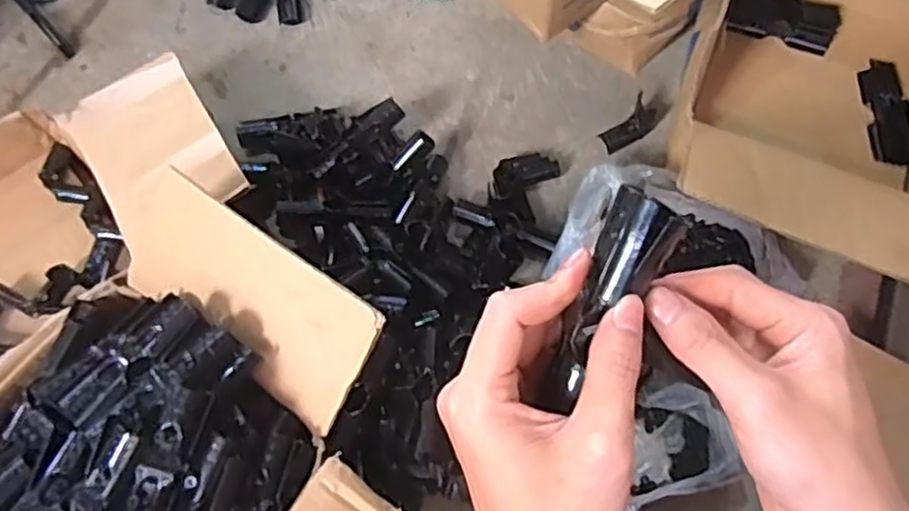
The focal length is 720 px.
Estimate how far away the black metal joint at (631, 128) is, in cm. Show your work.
Edge pixels: (660, 98), (606, 153)
True span ≈ 9.9 cm
Span in pixels = sqrt((660 - 606)^2 + (153 - 98)^2) = 77 px
Depth = focal length * true span / span in pixels = 720 * 9.9 / 77 = 92.6 cm
